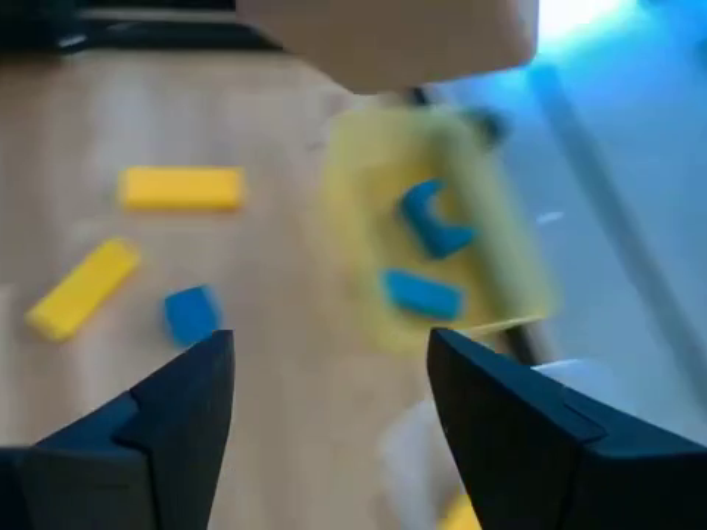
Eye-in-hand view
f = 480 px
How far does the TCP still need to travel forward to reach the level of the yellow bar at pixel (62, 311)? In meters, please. 0.188 m
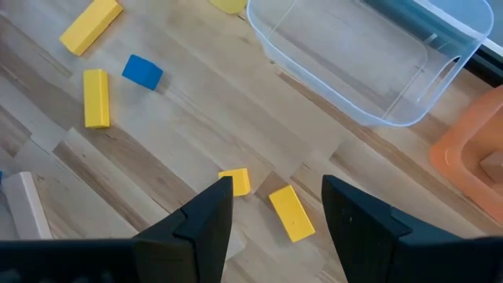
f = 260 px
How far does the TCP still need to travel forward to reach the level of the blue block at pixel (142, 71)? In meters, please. 0.226 m
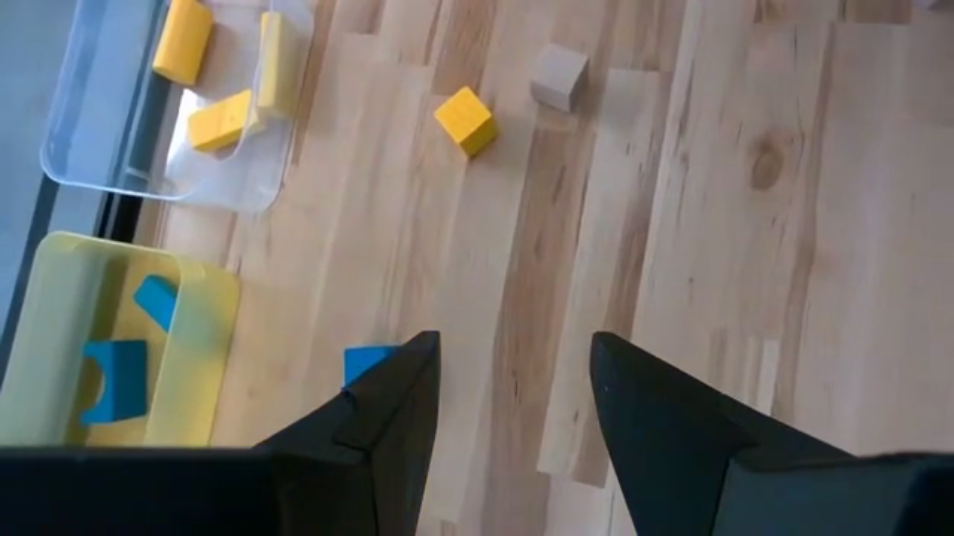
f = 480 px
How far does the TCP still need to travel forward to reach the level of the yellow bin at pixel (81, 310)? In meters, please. 0.240 m
